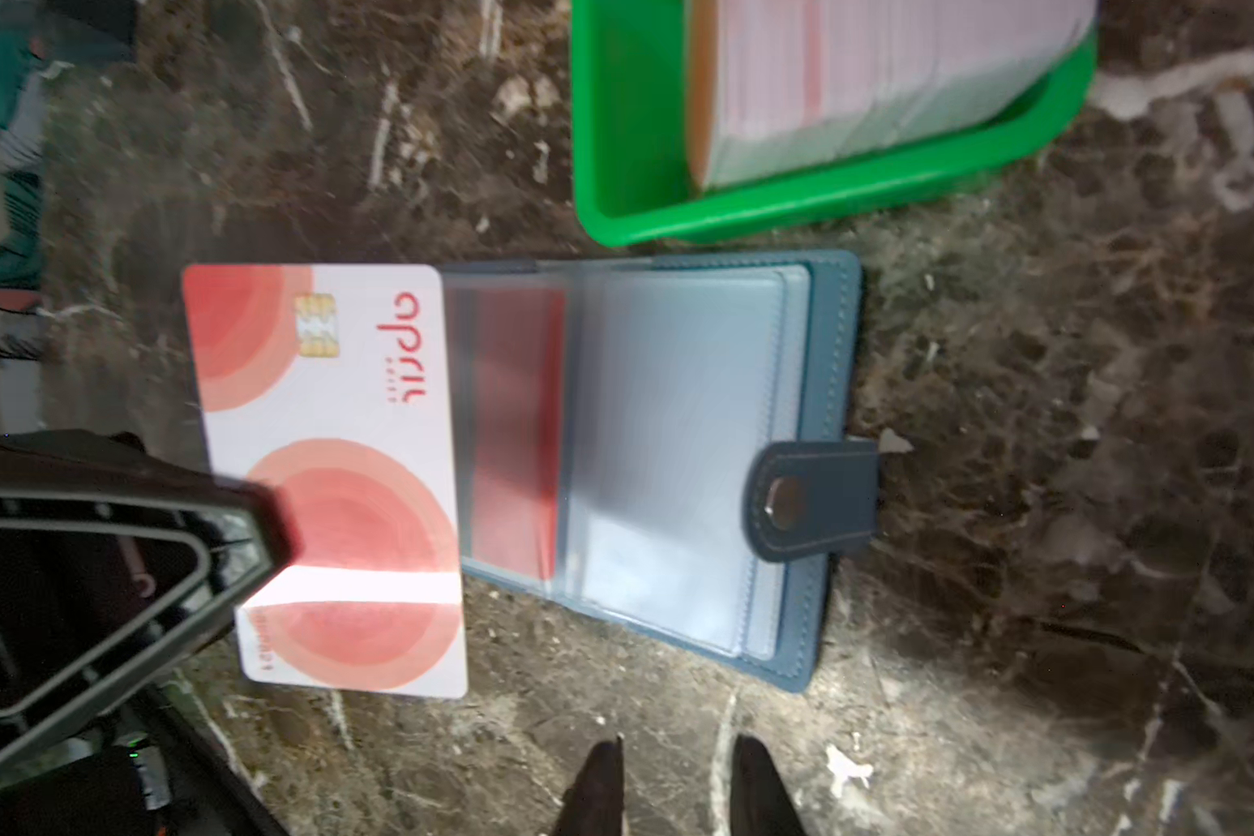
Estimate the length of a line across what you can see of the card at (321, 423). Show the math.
Real size ≈ 7.9 cm
Edges: (312, 264), (338, 689)
Size in the image = √((338 - 312)² + (689 - 264)²) = 426 px
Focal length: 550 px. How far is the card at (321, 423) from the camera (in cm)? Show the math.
Depth = focal length × real size / size in the image = 550 × 7.9 / 426 = 10.2 cm
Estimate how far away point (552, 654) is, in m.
0.190
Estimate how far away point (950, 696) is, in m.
0.130
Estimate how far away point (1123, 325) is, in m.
0.111
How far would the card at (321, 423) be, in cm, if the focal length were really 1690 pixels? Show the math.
Depth = focal length × real size / size in the image = 1690 × 7.9 / 426 = 31.3 cm
